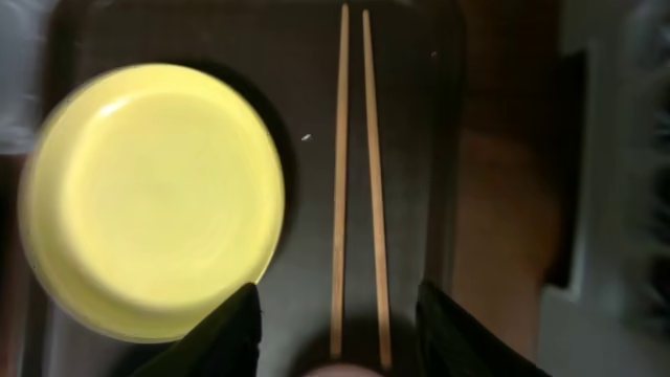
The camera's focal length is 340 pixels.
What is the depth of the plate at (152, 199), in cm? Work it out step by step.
Real size: about 19.3 cm
Opposite edges: (38, 279), (259, 118)
Size in pixels = sqrt((259 - 38)^2 + (279 - 118)^2) = 273 px
Depth = focal length * real size / size in pixels = 340 * 19.3 / 273 = 24.0 cm
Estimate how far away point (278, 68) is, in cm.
24.4
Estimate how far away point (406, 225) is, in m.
0.23
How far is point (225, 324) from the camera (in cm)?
6.9
